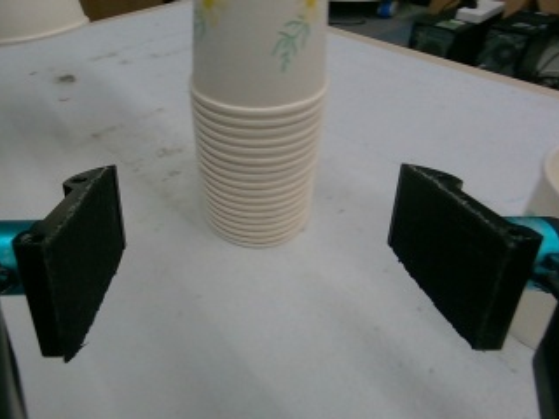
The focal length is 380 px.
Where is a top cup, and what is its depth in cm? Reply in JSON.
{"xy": [259, 37], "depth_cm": 15.5}
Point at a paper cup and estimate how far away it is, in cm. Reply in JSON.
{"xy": [552, 203], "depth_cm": 14.7}
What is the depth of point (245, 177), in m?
0.200
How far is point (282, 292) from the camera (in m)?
0.210
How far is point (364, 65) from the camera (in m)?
0.433
